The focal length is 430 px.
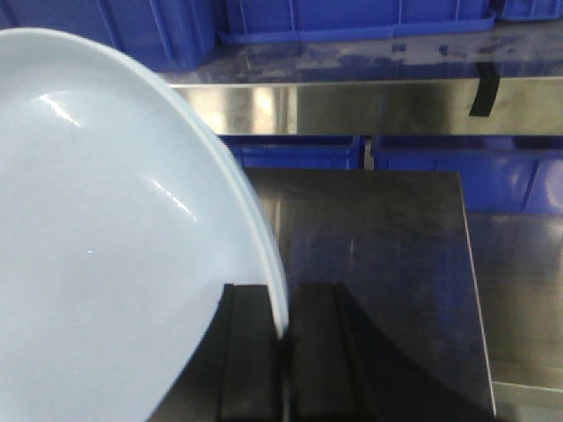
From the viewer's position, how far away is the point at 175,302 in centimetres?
13.9

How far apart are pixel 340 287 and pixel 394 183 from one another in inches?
14.79

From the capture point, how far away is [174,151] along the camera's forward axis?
0.136 meters

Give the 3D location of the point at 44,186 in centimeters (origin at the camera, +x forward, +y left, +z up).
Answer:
(15.4, 8.2, 0.4)

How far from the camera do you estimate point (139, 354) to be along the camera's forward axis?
141mm

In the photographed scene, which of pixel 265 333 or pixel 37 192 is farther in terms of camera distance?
pixel 37 192

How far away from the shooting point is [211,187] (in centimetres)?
13.2

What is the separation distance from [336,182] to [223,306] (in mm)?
389

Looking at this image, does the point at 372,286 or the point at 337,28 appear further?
the point at 337,28

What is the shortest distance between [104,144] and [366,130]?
0.353 m

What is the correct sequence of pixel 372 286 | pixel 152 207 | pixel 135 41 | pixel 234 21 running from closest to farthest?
pixel 152 207, pixel 372 286, pixel 135 41, pixel 234 21

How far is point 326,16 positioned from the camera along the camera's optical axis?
58.9 cm

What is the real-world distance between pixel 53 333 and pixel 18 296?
19 millimetres

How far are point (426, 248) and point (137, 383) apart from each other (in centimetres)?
30.0

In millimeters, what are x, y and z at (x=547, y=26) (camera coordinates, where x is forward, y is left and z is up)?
(533, -325, 207)

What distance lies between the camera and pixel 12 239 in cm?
15.6

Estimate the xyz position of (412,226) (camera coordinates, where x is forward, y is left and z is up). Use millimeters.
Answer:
(409, -124, -28)

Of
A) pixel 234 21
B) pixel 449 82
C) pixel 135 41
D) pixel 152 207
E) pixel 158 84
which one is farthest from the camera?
pixel 234 21

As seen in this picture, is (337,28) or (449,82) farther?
(337,28)

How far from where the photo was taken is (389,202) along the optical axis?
17.39 inches

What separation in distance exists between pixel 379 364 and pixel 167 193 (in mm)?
88

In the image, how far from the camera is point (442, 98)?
42.0cm

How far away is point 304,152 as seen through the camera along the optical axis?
3.053 ft
